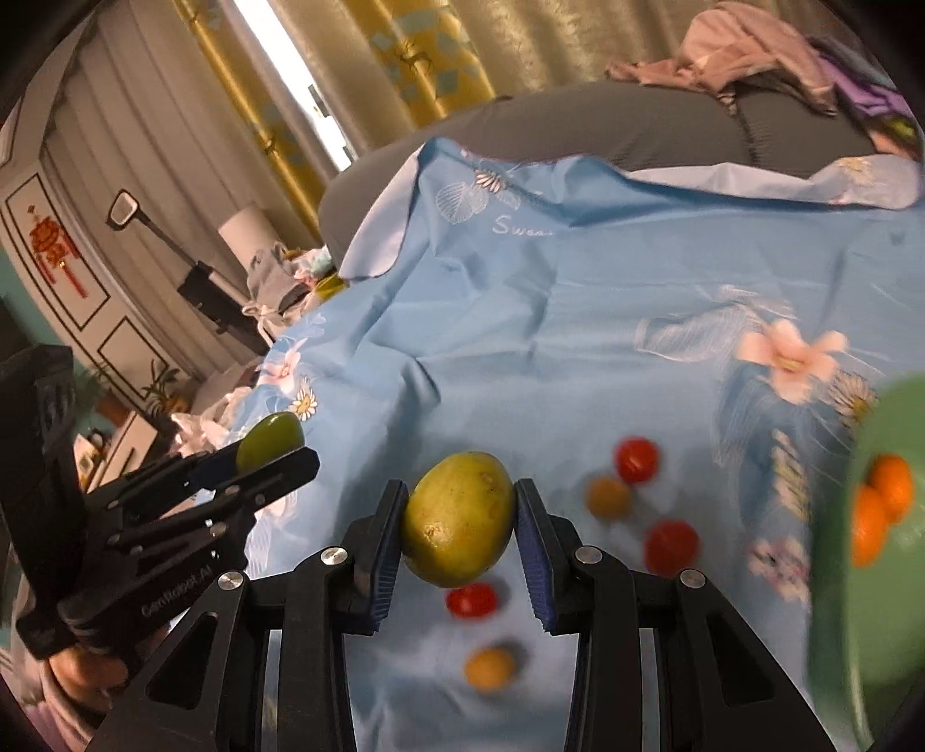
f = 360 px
| the red tomato seen at column 473, row 601 range from camera | 17.1 cm. |
| required jaw opening for the yellow-green fruit seen at column 457, row 523 | 3.3 cm. |
| camera range to the yellow-green fruit seen at column 457, row 523 | 9.5 cm. |
